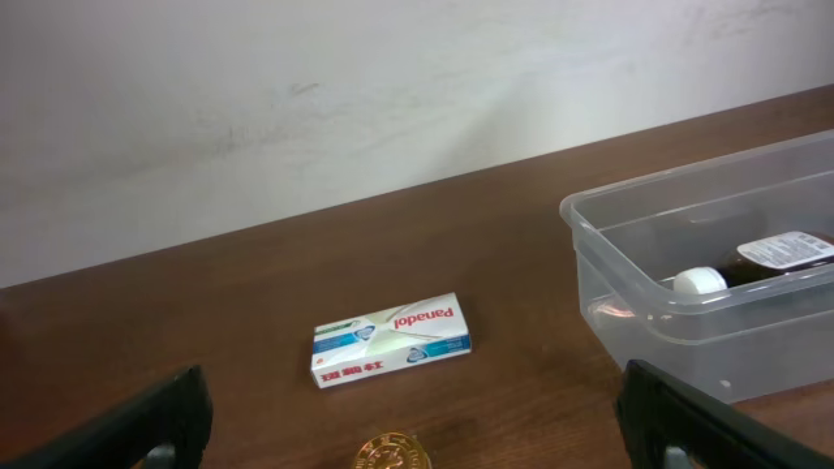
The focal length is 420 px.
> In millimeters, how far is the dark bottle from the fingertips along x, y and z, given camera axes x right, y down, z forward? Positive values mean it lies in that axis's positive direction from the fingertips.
[265, -21, 206]
